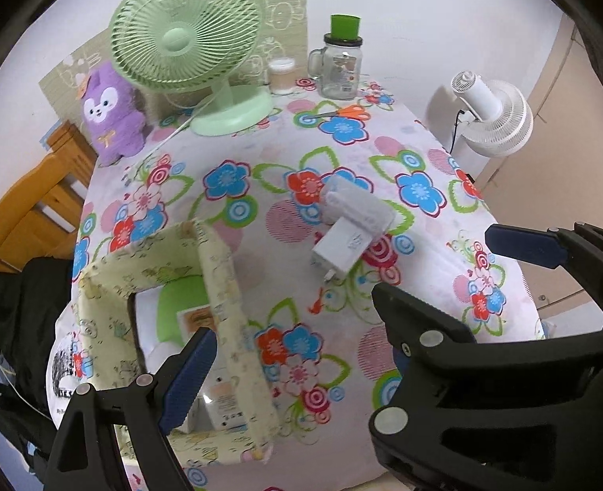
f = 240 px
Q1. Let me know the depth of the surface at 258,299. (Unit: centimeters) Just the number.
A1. 26.2

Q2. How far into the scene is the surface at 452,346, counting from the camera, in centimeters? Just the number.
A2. 5.0

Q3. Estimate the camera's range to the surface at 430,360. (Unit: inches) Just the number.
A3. 2.0

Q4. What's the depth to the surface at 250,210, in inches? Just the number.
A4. 12.4

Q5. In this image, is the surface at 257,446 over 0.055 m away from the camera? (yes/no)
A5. yes

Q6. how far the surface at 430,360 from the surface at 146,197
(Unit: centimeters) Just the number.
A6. 42.4

